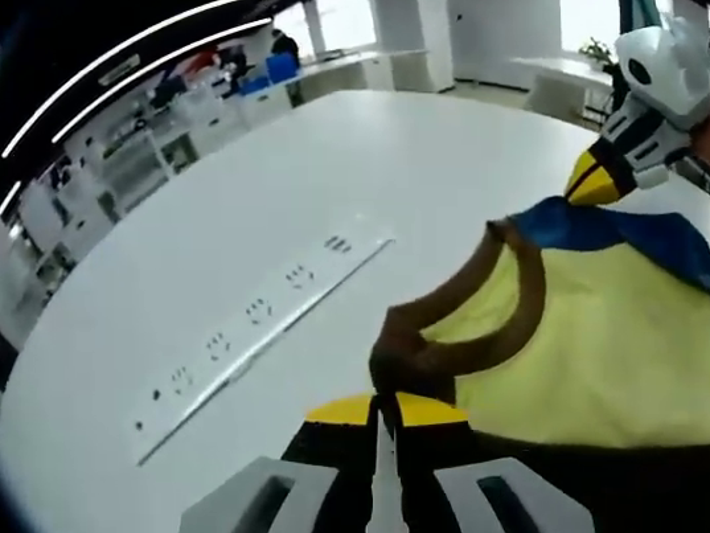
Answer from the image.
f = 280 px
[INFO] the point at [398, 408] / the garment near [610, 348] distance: 0.14 m.
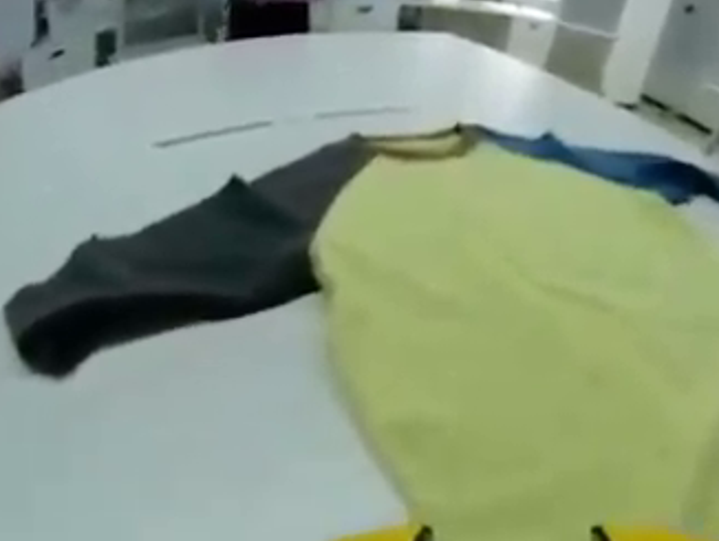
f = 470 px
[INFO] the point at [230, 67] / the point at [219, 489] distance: 0.72 m.
